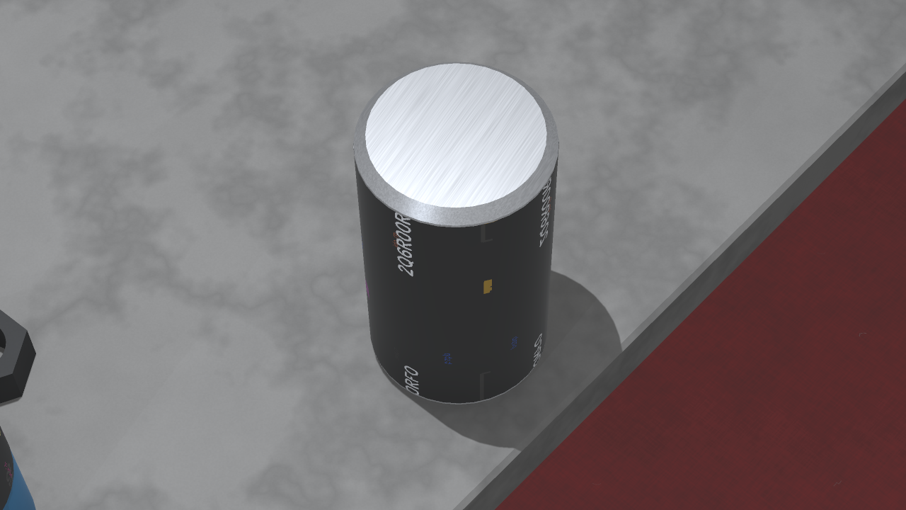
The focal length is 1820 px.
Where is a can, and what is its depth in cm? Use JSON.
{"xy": [457, 228], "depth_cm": 56.8}
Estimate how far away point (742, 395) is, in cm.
163.9
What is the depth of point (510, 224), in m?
0.575
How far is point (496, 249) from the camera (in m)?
0.583
